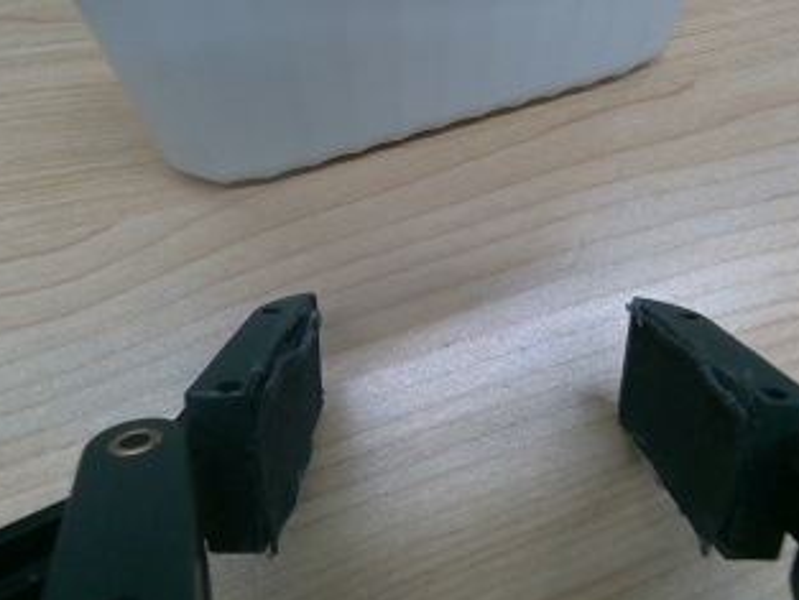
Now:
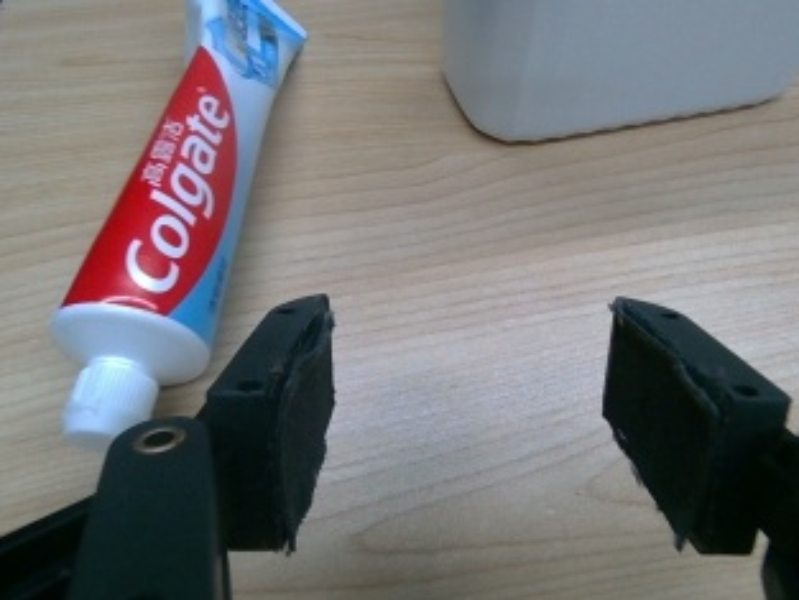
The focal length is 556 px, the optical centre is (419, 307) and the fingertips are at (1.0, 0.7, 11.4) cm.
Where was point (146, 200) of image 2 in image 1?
out of view
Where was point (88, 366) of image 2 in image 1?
out of view
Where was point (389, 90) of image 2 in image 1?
[57, 108]
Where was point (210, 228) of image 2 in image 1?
out of view
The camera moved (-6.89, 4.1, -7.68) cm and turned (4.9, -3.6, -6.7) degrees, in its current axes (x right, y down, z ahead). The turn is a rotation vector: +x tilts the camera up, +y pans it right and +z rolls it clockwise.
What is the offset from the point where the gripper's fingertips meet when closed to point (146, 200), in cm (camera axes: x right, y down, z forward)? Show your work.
Same point in image 1: out of view, so can't triangulate
Depth ≈ 14.1 cm
Right of the camera = (x − centre x) × depth / focal length = (146 − 419) × 14.1 / 556 = -6.9 cm
Down from the camera = (y − centre y) × depth / focal length = (200 − 307) × 14.1 / 556 = -2.7 cm
Offset = (right, down, depth) − fingertips = (-6.9, -2.7, 14.1) − (1.0, 0.7, 11.4) = (-7.9, -3.4, 2.7) cm
Between the fingers? no
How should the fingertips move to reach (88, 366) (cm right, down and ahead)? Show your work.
Same point in image 1: out of view, so can't triangulate
Depth ≈ 12.9 cm
Right of the camera = (x − centre x) × depth / focal length = (88 − 419) × 12.9 / 556 = -7.7 cm
Down from the camera = (y − centre y) × depth / focal length = (366 − 307) × 12.9 / 556 = 1.4 cm
Offset = (right, down, depth) − fingertips = (-7.7, 1.4, 12.9) − (1.0, 0.7, 11.4) = (-8.7, 0.7, 1.5) cm
Between the fingers? no
